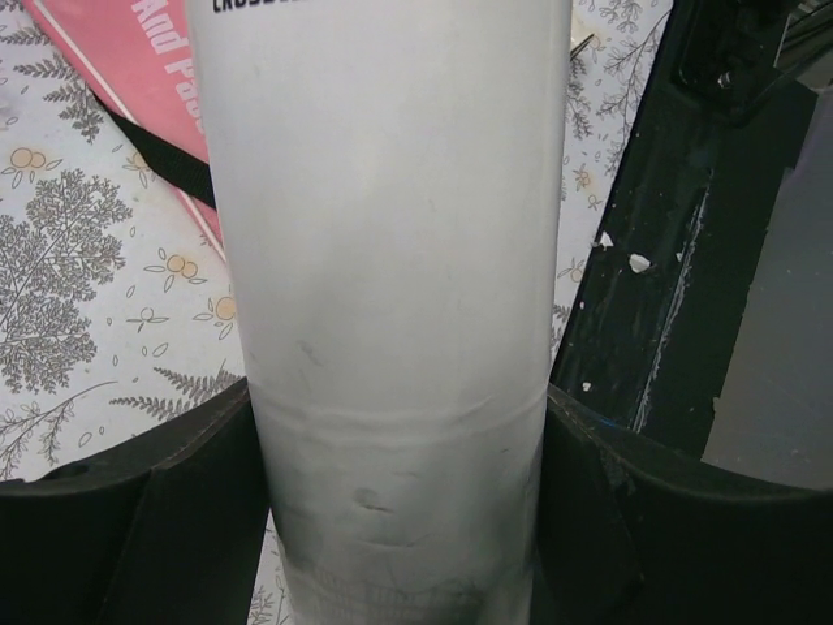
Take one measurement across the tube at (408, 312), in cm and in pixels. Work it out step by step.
Real size: about 5.5 cm
Edge pixels: (238, 312), (549, 312)
Size in the image = 549 - 238 = 311 px
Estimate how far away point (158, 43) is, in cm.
26.7
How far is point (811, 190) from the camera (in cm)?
37.2
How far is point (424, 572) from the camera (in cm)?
9.6
